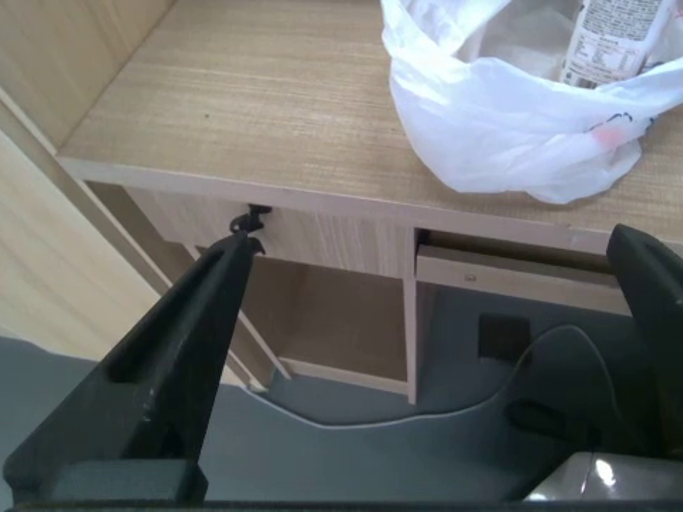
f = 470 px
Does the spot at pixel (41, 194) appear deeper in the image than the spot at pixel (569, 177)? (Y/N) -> Y
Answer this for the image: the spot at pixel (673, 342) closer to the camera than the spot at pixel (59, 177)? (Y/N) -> Y
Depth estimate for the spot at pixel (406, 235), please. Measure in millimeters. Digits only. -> 376
